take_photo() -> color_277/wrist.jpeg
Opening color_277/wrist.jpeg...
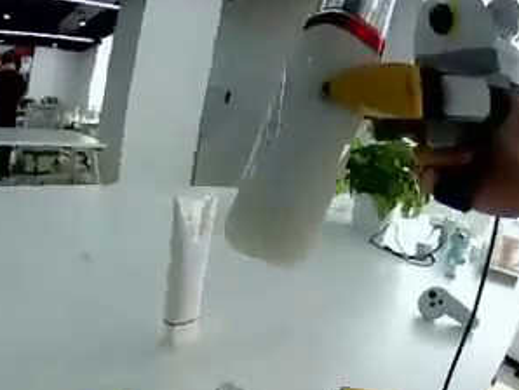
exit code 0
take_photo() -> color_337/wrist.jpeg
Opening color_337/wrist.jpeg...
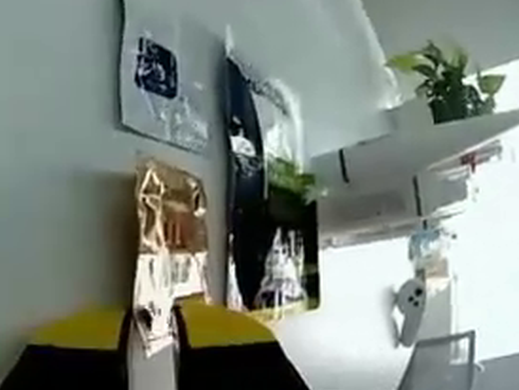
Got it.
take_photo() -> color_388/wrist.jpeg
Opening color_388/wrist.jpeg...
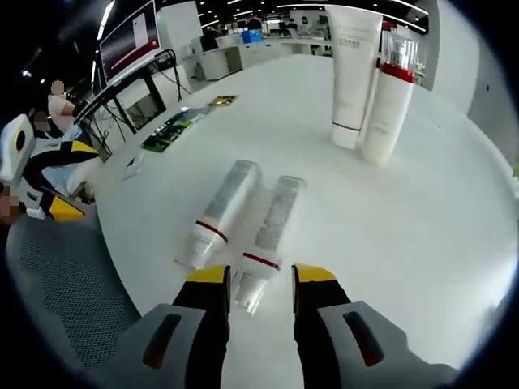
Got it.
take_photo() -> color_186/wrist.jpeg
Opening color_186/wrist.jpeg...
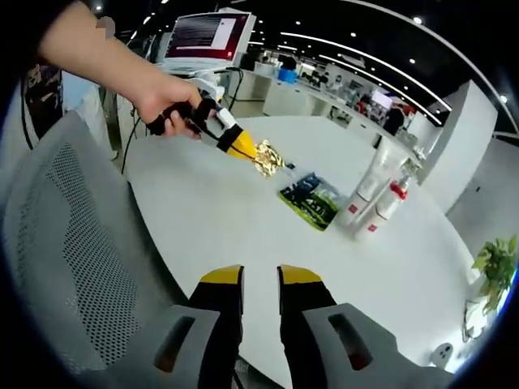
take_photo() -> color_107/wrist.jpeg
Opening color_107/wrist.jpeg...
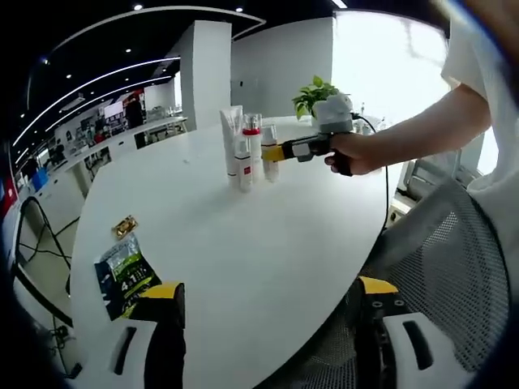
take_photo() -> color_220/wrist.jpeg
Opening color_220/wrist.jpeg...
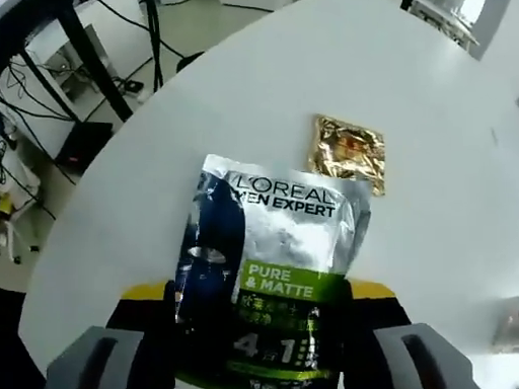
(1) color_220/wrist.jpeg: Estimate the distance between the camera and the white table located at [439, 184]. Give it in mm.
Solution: 150
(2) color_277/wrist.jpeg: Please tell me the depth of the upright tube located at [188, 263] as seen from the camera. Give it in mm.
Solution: 396
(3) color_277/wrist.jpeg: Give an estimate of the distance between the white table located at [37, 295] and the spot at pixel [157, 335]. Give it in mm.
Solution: 187
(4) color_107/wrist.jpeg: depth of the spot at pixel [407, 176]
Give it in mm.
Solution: 1039
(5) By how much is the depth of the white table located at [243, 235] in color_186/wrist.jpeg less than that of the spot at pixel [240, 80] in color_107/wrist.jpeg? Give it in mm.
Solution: 2553
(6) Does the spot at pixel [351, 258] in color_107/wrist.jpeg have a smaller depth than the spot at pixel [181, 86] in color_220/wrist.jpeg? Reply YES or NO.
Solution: NO
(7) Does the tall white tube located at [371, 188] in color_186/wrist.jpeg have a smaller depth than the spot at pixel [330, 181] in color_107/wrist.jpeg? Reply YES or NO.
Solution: YES
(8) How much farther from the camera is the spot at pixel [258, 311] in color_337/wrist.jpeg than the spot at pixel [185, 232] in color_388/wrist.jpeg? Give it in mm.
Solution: 35
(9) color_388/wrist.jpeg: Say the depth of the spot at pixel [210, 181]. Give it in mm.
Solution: 207
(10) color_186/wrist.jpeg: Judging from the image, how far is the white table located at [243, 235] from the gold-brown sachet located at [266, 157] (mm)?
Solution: 133
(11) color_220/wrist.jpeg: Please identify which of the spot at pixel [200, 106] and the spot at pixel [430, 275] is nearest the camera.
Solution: spot at pixel [430, 275]
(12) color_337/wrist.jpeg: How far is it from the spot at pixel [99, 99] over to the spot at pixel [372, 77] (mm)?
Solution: 894
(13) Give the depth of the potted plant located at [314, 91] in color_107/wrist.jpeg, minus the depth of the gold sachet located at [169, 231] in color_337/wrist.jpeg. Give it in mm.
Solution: 789
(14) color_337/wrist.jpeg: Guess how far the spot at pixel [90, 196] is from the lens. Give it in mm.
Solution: 121
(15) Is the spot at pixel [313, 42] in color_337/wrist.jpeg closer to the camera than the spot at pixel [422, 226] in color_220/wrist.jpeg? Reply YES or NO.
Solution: NO
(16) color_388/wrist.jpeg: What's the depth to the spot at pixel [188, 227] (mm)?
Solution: 170
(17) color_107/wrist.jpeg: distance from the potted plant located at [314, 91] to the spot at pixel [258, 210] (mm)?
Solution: 1023
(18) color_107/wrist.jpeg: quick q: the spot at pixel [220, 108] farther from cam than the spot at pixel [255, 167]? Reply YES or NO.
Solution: YES
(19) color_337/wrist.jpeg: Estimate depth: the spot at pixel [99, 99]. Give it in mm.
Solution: 129
